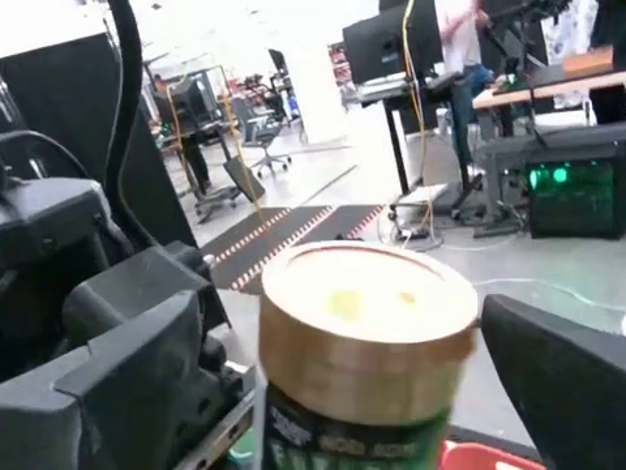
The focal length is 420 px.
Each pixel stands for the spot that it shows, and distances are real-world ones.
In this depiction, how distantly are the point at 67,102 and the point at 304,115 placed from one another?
4256mm

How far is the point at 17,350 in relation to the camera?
0.208 meters

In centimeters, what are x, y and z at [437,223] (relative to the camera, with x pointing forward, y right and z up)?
(339.7, 100.0, 8.8)

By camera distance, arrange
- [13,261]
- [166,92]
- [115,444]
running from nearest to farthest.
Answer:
1. [115,444]
2. [13,261]
3. [166,92]

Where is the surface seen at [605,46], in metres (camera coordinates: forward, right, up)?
(2.654, 1.841, 1.185)

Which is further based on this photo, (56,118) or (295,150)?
(295,150)

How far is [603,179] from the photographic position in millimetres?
2355

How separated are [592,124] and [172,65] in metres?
4.823

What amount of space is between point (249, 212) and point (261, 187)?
718 mm

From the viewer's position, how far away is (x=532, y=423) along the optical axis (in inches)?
3.44

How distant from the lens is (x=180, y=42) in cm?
541.8

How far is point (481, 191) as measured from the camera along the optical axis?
3.619 metres

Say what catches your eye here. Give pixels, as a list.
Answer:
- tan lid (368, 307)

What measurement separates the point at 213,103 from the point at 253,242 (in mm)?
2438

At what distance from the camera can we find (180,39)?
5.413 metres

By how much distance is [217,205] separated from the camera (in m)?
5.762

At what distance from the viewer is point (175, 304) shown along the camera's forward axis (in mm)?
94

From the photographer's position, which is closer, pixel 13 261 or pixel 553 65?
pixel 13 261
